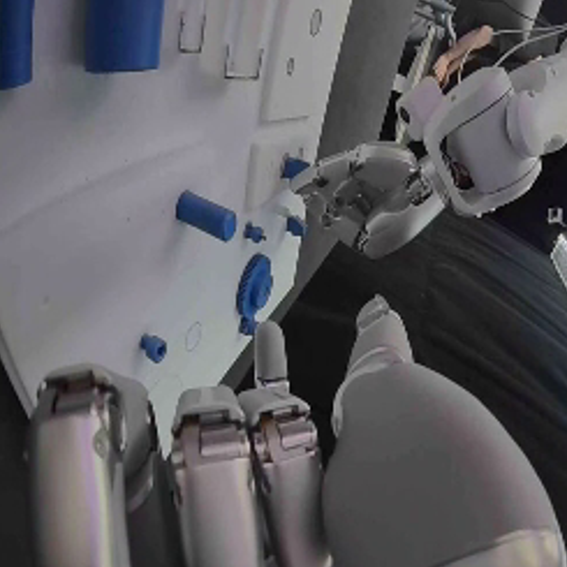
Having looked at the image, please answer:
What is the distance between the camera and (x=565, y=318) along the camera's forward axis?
1.564m

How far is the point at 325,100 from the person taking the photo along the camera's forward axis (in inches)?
13.68

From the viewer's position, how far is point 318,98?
0.321 meters

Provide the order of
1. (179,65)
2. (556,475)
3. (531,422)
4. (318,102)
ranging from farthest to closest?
(531,422), (556,475), (318,102), (179,65)

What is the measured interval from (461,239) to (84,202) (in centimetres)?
216.3

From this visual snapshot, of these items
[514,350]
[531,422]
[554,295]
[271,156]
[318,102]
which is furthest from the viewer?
[554,295]

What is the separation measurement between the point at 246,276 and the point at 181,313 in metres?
0.096

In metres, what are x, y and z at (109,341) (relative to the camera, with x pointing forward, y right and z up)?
(0.158, -0.095, -0.021)

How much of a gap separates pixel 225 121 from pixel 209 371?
0.618ft

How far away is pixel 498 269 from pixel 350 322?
1368 mm

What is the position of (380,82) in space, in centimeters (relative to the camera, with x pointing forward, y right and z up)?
(55.0, 17.0, 31.8)

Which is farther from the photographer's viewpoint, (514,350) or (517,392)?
(514,350)

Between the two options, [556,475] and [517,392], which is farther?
[517,392]

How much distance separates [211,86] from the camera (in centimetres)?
18.5

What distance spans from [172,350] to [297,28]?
22.3 centimetres

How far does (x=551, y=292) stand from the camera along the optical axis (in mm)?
1788

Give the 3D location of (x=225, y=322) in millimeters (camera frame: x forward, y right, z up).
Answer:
(311, -58, -30)

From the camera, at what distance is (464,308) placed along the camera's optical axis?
1244 mm

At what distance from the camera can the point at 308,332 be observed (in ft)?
3.164

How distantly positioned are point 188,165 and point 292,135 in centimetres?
15.1

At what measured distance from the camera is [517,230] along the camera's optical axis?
8.303 feet

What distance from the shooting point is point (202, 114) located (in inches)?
7.36
